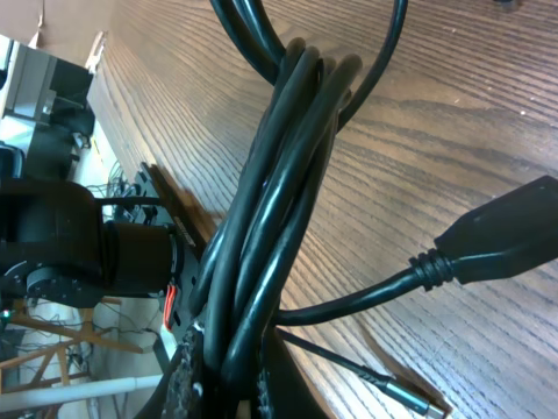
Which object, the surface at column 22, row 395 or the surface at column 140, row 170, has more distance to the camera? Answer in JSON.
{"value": "surface at column 22, row 395"}
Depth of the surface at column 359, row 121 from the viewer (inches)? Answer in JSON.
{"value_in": 10.1}
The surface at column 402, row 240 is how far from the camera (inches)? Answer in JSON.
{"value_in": 8.8}
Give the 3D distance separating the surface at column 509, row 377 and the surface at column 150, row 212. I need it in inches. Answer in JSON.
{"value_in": 12.7}
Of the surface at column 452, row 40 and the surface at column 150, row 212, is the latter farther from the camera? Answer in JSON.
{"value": true}
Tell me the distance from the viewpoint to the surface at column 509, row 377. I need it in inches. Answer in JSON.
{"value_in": 7.0}
